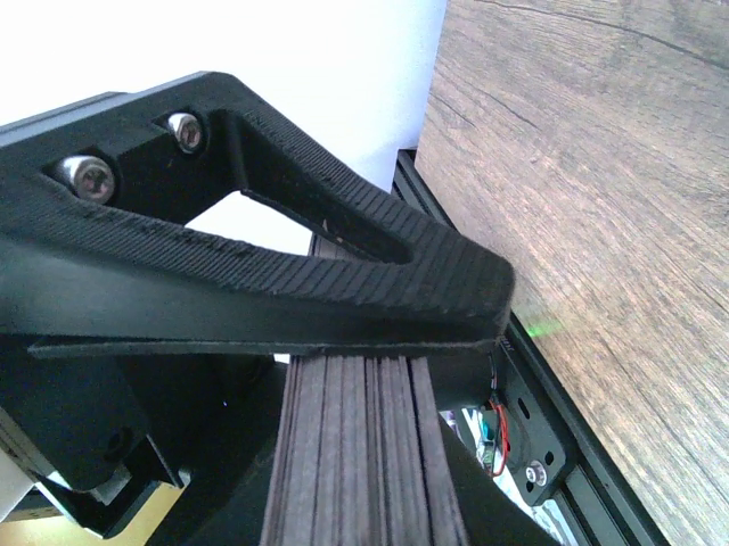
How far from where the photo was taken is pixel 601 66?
23.2 centimetres

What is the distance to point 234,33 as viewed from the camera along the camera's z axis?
0.434 metres

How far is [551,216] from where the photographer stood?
27.9cm

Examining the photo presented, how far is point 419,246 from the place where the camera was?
7.2 centimetres

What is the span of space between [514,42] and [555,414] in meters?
0.252

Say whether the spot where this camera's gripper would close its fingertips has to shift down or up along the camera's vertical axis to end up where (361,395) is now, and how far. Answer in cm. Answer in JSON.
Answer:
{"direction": "up", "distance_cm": 1.9}

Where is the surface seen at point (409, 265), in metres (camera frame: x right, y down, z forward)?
(0.007, -0.001, 0.068)

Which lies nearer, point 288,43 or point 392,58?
point 288,43

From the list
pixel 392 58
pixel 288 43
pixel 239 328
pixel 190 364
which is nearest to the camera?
pixel 239 328

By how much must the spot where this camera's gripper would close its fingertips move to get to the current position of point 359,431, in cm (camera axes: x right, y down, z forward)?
(-0.2, -1.5, -4.2)

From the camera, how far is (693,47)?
185mm

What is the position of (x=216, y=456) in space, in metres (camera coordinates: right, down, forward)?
(-0.040, 0.050, 0.121)

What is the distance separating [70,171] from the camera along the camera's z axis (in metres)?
0.065

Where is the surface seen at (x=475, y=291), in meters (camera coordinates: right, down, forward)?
(0.017, 0.003, 0.066)

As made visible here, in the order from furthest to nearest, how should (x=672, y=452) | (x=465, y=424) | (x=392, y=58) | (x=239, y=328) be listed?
(x=392, y=58), (x=465, y=424), (x=672, y=452), (x=239, y=328)

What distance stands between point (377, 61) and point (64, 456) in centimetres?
48.2

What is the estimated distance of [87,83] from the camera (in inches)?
17.00

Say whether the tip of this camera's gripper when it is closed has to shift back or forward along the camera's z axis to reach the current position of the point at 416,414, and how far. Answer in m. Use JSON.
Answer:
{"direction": "back", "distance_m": 0.039}

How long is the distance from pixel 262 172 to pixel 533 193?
24.5 cm

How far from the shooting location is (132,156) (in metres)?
0.073

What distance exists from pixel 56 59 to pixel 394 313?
0.504 metres

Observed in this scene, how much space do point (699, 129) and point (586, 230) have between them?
7.7cm

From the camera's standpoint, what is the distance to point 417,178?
498 millimetres

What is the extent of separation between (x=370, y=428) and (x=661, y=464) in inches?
8.73

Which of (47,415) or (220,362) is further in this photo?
(220,362)

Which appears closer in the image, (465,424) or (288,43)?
(465,424)

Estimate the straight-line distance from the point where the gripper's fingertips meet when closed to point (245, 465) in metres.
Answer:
0.043
